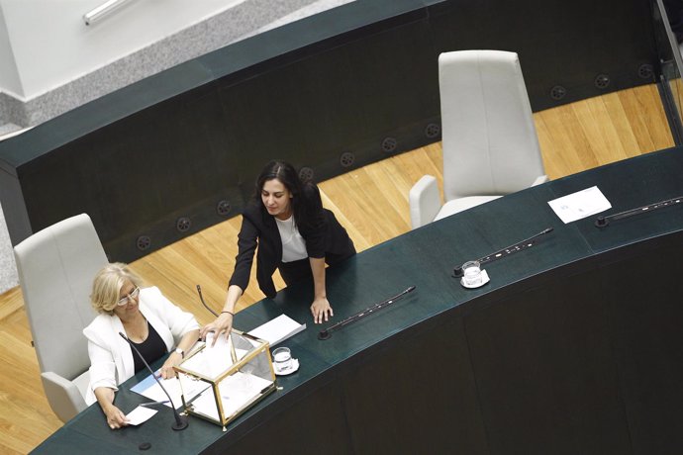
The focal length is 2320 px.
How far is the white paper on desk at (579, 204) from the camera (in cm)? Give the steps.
Edge pixels: (554, 213), (605, 196)
Real span ≈ 20.7 cm
Apparent span = √((605 - 554)² + (213 - 196)²) = 54 px
Distance = focal length × real span / apparent span = 2320 × 20.7 / 54 = 889.3 cm
